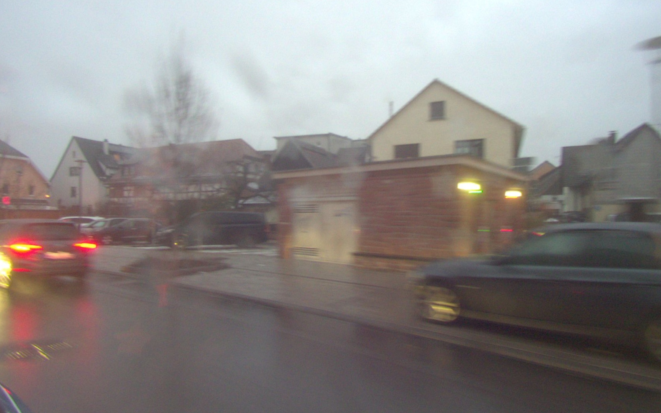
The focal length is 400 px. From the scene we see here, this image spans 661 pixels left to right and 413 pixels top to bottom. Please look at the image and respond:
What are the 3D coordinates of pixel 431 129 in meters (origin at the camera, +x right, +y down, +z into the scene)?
(6.37, -4.71, 24.90)

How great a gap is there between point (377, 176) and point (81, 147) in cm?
6194

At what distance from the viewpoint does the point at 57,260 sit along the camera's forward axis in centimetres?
838

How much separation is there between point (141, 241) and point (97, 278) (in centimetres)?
1612

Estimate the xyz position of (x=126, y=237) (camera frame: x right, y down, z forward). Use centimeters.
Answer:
(-1205, 179, 2333)

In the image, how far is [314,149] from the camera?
42.2 m

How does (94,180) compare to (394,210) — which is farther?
(94,180)

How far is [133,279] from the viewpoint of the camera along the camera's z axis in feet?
35.4

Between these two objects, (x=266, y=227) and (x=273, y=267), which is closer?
(x=273, y=267)

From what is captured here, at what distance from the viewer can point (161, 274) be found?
1060cm

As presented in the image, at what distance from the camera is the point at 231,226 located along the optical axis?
1966 centimetres

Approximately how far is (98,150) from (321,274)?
63494mm

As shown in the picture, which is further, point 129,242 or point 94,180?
point 94,180

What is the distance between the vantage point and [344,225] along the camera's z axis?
40.5 ft

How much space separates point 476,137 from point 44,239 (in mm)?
21831

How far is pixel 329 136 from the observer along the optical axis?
4617 centimetres

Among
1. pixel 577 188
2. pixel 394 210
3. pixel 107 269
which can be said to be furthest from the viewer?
pixel 577 188

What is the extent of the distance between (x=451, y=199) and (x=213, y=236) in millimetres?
12830

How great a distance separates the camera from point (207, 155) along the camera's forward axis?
1246cm

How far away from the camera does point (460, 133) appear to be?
79.1ft

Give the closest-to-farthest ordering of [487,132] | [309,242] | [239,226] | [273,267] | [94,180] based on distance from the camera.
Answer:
[273,267] → [309,242] → [239,226] → [487,132] → [94,180]

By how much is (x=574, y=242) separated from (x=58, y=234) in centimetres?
965

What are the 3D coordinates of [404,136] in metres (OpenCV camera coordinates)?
(4.82, -4.37, 25.70)
